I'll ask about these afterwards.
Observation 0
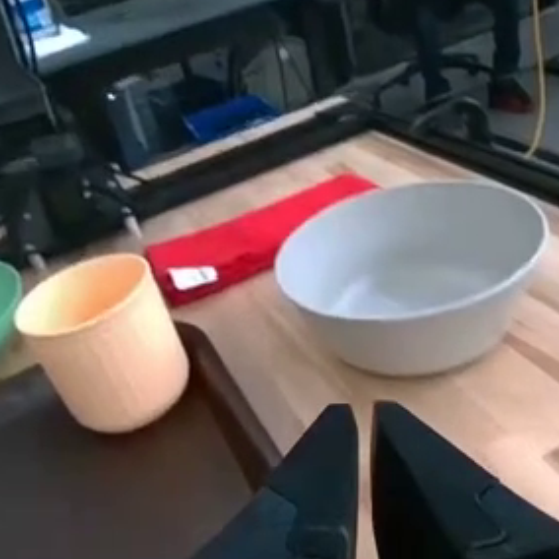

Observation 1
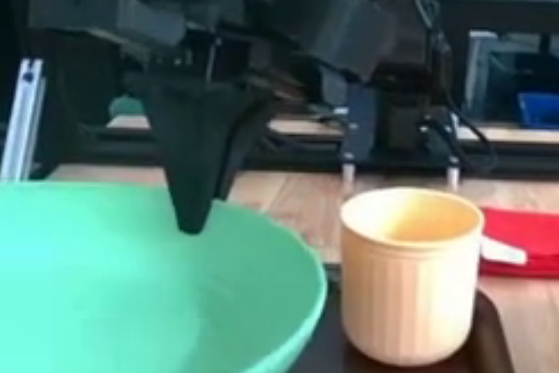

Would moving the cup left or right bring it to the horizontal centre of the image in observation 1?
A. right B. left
B. left
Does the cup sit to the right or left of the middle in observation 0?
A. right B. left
B. left
